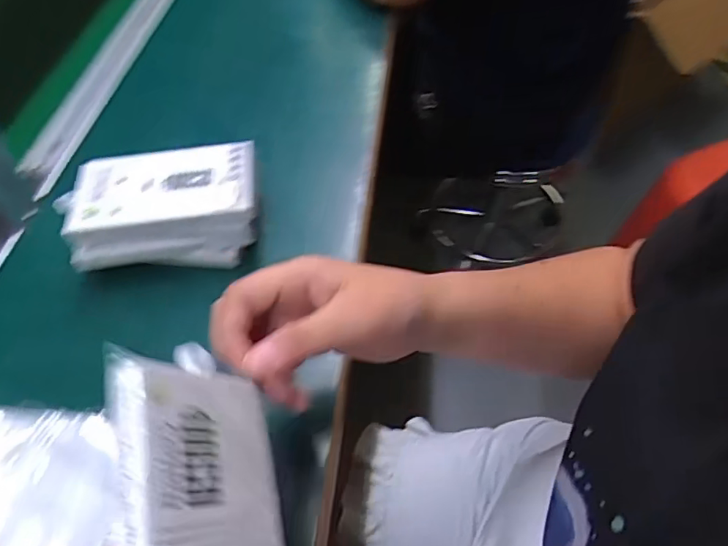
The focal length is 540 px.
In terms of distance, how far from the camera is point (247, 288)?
0.930ft

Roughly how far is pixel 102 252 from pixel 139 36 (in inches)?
15.13

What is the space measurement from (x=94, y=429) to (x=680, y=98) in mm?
1973

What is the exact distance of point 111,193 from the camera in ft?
1.358

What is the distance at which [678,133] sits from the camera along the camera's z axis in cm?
177.0

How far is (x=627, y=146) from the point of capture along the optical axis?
1.738m

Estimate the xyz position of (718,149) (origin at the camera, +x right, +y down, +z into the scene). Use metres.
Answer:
(0.566, -0.197, 0.868)

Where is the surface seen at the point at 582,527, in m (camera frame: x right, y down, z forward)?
(0.093, 0.108, 0.231)

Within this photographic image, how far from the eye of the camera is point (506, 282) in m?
0.349

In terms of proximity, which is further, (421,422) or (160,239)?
(421,422)

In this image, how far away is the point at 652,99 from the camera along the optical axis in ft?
5.685

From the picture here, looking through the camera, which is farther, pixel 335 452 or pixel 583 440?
pixel 335 452

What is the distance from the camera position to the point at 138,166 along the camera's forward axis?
0.431 m

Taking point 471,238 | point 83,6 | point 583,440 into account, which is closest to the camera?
point 583,440

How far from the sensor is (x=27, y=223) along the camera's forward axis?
0.481 meters

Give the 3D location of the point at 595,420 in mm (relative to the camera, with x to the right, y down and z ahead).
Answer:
(106, 67, 248)

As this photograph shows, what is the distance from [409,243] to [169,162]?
3.786 feet

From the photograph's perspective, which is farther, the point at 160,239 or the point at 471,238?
the point at 471,238

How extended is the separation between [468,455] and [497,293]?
19.4cm

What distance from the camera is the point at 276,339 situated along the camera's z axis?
0.887ft

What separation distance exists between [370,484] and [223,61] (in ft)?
1.453

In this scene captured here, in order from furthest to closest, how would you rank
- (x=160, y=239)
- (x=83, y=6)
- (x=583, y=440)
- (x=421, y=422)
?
(x=83, y=6), (x=421, y=422), (x=160, y=239), (x=583, y=440)

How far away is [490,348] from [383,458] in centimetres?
18.9
